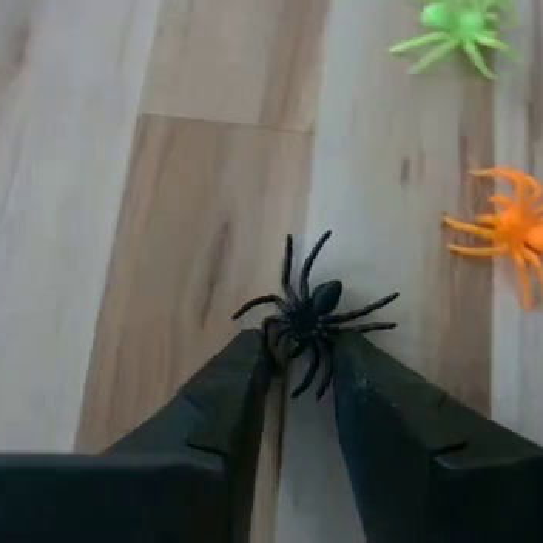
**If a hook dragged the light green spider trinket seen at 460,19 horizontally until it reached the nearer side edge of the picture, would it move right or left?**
Right.

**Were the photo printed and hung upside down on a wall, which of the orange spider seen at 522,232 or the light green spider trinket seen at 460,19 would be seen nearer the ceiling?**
The orange spider.

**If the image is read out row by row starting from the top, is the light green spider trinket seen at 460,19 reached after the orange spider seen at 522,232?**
No.

